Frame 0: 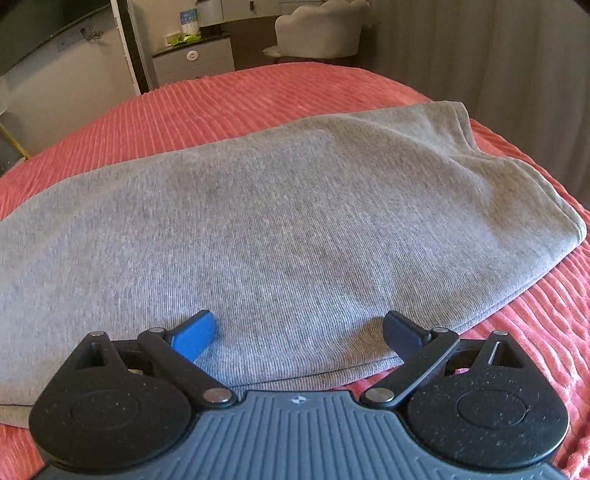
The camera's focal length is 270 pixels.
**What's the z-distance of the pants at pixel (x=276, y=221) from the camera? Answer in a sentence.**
That's 18.2 cm.

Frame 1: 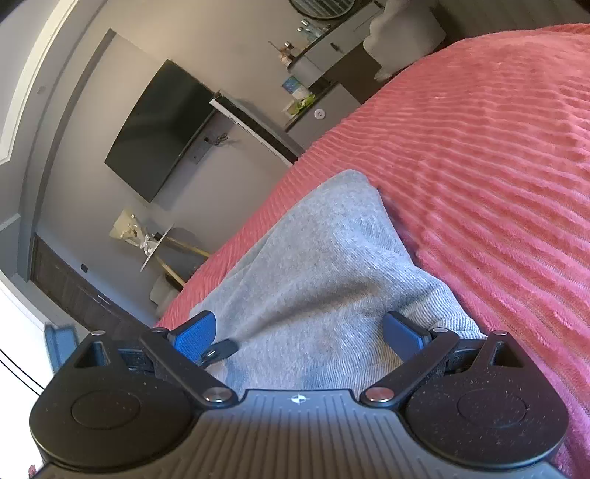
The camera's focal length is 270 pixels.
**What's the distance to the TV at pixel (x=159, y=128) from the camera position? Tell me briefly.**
162.7 cm or so.

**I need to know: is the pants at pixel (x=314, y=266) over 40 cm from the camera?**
no

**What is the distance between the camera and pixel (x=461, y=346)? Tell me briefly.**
Roughly 7.7 cm from the viewpoint.

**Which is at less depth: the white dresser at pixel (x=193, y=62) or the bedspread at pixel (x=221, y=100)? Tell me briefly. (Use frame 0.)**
the bedspread

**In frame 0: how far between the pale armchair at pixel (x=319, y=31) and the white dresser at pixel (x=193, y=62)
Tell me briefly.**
Roughly 63.6 cm in a straight line.

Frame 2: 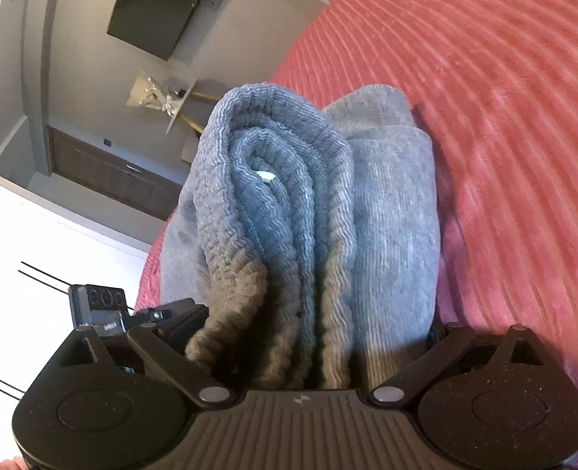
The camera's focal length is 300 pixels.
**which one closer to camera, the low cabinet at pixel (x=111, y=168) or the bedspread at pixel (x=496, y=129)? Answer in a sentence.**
The bedspread is in front.

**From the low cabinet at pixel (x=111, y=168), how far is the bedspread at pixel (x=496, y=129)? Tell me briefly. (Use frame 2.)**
About 321.1 cm, straight-line.

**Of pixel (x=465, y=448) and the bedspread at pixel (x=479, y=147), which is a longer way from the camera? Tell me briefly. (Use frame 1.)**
The bedspread at pixel (x=479, y=147).

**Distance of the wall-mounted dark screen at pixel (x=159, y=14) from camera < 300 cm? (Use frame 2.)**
yes

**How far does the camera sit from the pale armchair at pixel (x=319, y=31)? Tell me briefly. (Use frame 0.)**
Approximately 98.5 cm.

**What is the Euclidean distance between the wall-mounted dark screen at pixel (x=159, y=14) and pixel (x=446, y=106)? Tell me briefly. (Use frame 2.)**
~196.9 cm

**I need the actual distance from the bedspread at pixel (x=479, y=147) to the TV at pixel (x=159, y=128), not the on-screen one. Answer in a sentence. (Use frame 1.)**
It comes to 198.5 cm.

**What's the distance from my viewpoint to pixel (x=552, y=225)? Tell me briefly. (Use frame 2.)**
Depth: 7.2 cm.

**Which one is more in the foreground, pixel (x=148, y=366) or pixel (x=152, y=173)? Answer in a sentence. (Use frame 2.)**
Pixel (x=148, y=366) is closer.

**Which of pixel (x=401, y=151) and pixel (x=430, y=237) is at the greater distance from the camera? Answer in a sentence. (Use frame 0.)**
That would be pixel (x=401, y=151).

